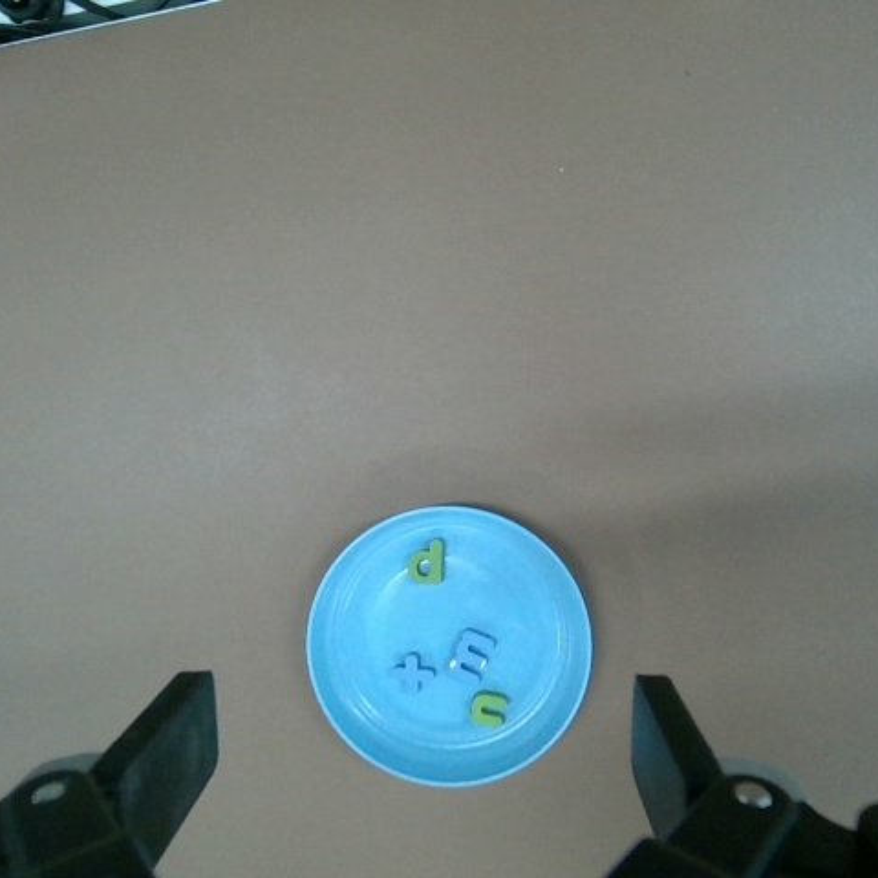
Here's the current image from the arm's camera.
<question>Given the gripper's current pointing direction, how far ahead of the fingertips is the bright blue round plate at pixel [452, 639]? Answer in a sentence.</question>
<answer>Along where the gripper points, the separation between its tips and the bright blue round plate at pixel [452, 639] is 34.4 cm.</answer>
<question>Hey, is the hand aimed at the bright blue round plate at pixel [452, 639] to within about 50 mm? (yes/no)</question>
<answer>no</answer>
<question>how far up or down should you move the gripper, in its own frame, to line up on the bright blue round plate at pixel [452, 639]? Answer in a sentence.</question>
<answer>The up/down move of the end effector in its own frame that lines it up with the bright blue round plate at pixel [452, 639] is 10.9 cm down.</answer>
